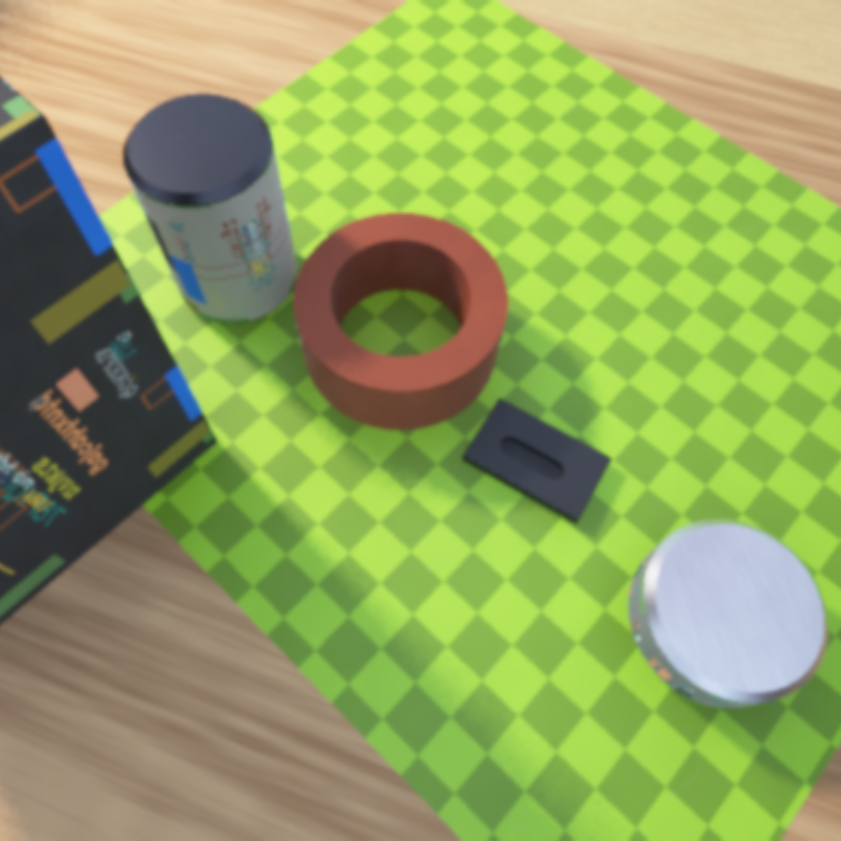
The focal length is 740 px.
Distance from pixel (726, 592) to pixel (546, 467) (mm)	109
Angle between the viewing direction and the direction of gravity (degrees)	26
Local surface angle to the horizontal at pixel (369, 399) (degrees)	90
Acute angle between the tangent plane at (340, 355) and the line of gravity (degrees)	89
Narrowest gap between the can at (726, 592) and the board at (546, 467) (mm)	37
